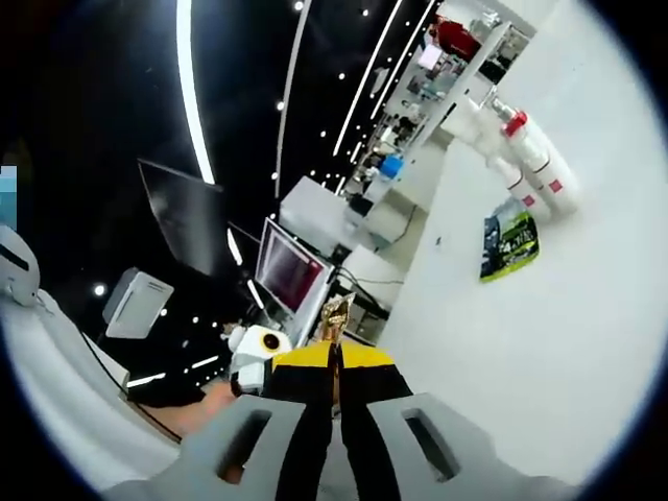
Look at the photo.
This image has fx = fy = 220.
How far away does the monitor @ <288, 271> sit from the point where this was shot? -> 69.3 centimetres
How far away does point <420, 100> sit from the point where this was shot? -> 412.3 centimetres
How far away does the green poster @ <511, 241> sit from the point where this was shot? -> 24.4 centimetres
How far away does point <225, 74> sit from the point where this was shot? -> 158.7 centimetres
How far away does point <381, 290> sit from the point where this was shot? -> 202.7 centimetres
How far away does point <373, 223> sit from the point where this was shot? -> 383.2 centimetres
